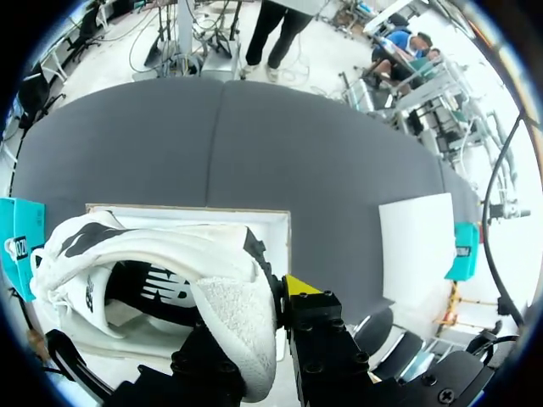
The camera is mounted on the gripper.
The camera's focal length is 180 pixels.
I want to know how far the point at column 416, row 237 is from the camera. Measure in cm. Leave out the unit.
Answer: 36.6
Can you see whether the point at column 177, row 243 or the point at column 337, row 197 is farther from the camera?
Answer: point at column 337, row 197
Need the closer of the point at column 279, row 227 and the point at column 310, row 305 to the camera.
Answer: point at column 310, row 305
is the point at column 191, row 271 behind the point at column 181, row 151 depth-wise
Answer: nope
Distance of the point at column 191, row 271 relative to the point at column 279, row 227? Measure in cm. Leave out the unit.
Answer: 23.6
